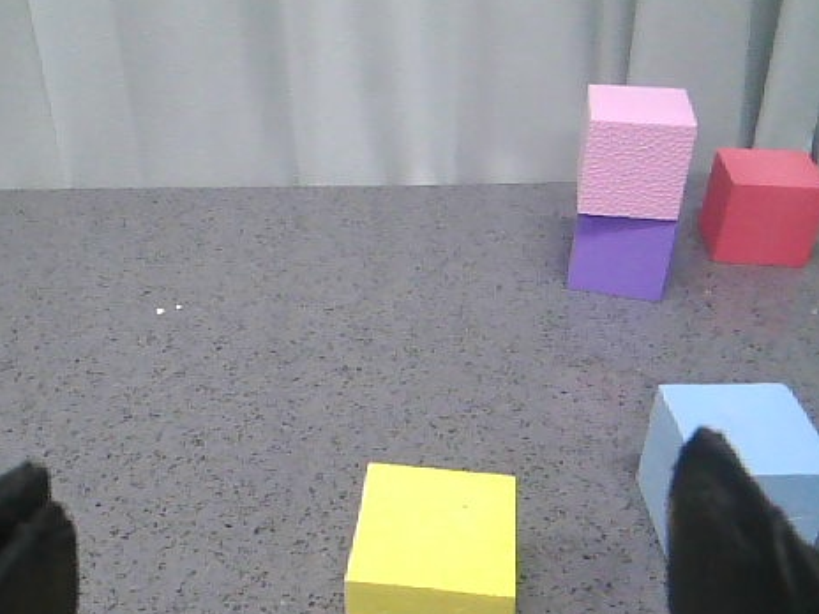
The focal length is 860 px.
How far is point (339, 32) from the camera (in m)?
0.645
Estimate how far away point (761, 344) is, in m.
0.525
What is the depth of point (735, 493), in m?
0.089
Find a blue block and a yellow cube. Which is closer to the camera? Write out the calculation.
Blue block: pixel (763, 419), depth ≈ 37.6 cm
Yellow cube: pixel (433, 560), depth ≈ 31.0 cm
Depths: 31.0 < 37.6
Answer: yellow cube
